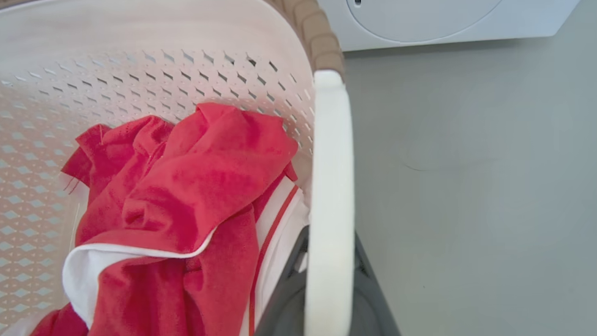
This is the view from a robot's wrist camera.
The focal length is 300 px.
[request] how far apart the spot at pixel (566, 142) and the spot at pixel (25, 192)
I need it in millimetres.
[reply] 370 mm
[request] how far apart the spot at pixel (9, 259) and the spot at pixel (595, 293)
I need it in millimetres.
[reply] 380 mm
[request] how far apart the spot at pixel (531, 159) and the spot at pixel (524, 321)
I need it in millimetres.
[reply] 109 mm
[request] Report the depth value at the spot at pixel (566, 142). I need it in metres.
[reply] 0.190 m
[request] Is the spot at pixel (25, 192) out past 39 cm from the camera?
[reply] no
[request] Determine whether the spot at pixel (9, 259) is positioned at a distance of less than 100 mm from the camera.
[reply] no
